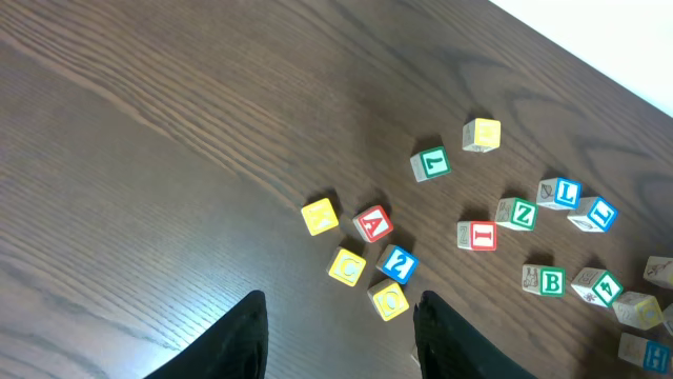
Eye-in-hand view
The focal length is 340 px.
Next, the distance between the surface at (x=179, y=281) and the surface at (x=263, y=282). In centimetres, please. roughly 8.6 cm
What's the 3D distance the surface at (x=104, y=165) to the surface at (x=245, y=139), in centimetres? roughly 14.8 cm
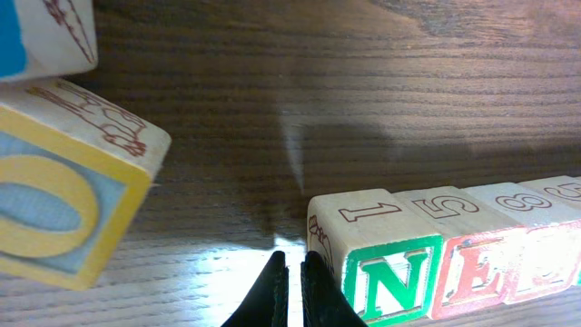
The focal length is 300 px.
Next, the distance between the surface at (x=310, y=193) and the surface at (x=477, y=51). In centimetres, please. roughly 7.4 cm
What's the 3D distance the surface at (x=554, y=214) to the surface at (x=363, y=84), in centimetres? roughly 7.6 cm
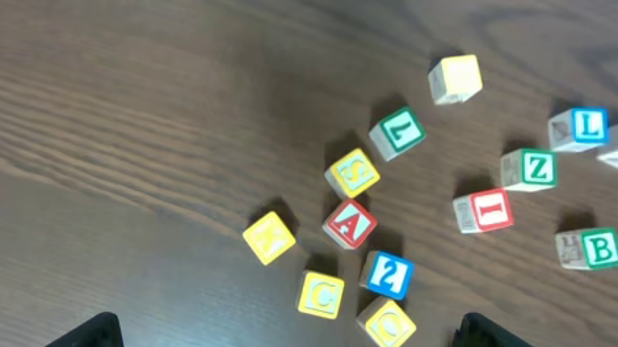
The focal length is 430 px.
Next, the distance between the surface at (x=357, y=110) and the surface at (x=215, y=190). In centimetres, please. roughly 14.1 cm
What's the 3D distance the surface at (x=196, y=60) to the surface at (x=196, y=54), in centimetres? roughly 0.6 cm
